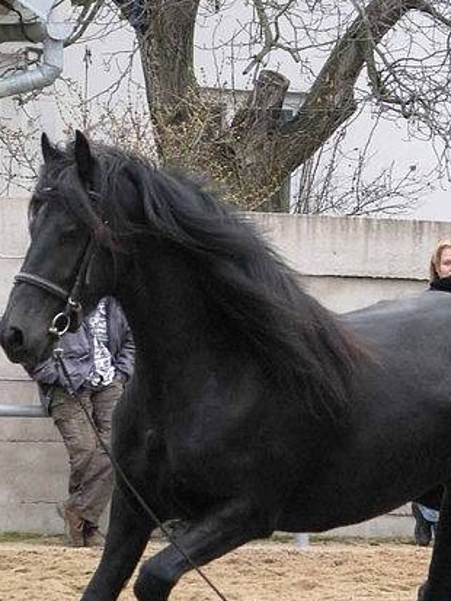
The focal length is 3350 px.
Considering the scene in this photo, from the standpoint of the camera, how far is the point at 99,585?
10.7 m

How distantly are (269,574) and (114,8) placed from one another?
12884 mm

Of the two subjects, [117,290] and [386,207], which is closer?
[117,290]

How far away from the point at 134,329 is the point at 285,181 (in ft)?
65.2

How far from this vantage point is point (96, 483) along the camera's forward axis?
19.8 metres

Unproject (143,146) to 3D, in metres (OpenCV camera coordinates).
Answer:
(-0.63, -1.18, 25.58)

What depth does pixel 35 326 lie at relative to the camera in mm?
9740

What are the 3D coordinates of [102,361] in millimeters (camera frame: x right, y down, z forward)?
(-730, 363, 19893)

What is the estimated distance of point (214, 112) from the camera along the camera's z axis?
26.9m

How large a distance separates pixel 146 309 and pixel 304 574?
298 inches

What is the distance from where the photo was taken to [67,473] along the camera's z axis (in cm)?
2099

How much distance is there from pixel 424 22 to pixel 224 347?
26.2m

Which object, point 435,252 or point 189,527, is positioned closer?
point 189,527

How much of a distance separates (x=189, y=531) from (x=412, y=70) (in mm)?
19309

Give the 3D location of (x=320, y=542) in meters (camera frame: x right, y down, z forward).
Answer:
(0.61, 1.54, 21.26)

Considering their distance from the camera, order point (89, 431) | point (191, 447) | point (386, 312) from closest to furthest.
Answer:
point (191, 447) < point (386, 312) < point (89, 431)

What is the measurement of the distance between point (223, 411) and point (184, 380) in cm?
16

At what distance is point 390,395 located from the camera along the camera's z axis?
11.3 m

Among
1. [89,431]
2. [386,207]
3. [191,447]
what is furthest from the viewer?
[386,207]

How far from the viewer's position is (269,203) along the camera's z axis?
2830cm

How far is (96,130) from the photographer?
27121 millimetres

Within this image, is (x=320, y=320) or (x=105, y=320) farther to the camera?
(x=105, y=320)

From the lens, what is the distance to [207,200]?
35.3 ft
